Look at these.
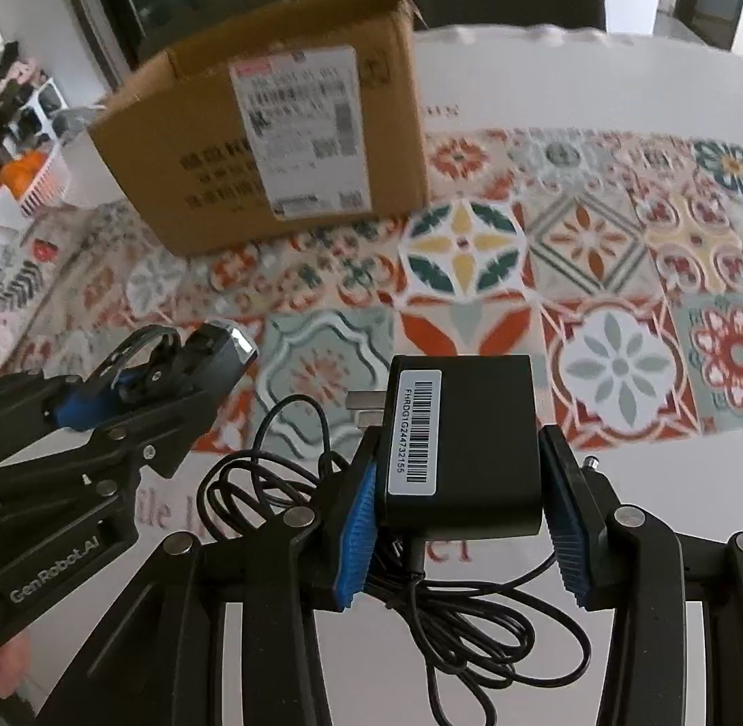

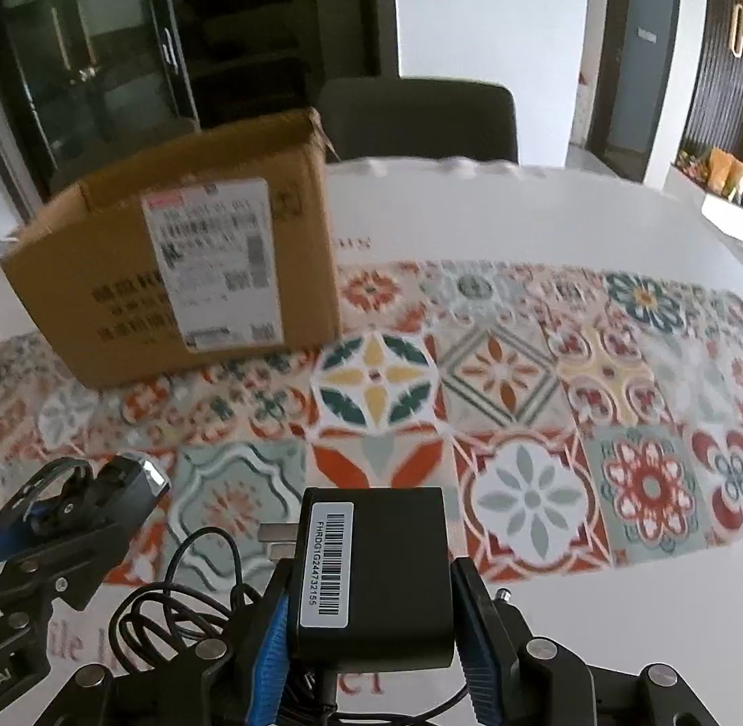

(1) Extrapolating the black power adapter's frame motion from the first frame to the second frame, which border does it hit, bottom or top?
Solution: Bottom
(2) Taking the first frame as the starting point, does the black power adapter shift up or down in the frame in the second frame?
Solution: Down
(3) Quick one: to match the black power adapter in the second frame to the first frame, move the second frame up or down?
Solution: Up
